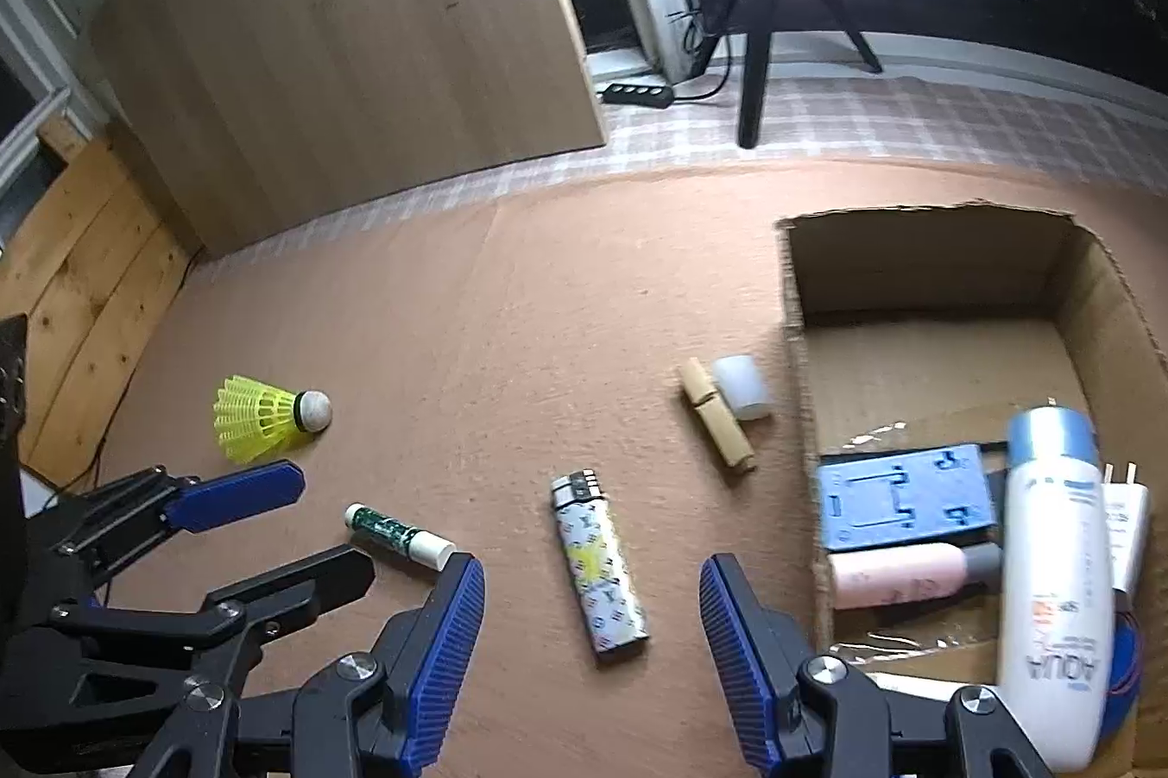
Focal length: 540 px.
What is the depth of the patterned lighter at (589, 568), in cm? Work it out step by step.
True span ≈ 2.3 cm
Edge pixels: (570, 575), (623, 558)
Span in the image = sqrt((623 - 570)^2 + (575 - 558)^2) = 56 px
Distance from the camera = focal length * true span / span in the image = 540 * 2.3 / 56 = 22.2 cm
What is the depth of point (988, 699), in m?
0.061
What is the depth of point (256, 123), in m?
0.387
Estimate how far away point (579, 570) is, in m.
0.215
